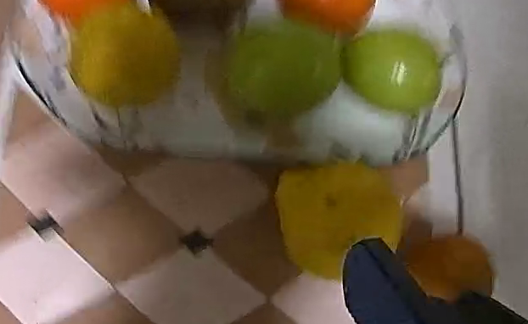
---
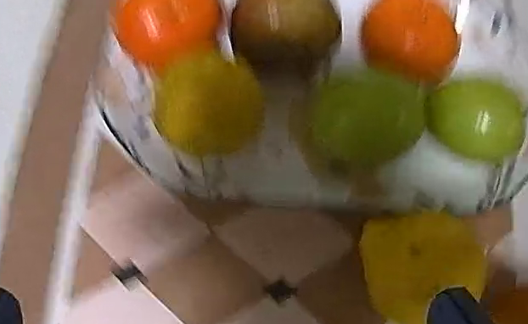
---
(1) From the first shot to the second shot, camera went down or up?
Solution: up
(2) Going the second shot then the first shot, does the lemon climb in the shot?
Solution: yes
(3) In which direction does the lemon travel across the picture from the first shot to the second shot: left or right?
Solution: right
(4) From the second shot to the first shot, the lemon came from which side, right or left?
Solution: right
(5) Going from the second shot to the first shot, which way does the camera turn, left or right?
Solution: right
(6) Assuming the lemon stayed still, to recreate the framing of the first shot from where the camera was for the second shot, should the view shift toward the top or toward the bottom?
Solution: toward the bottom
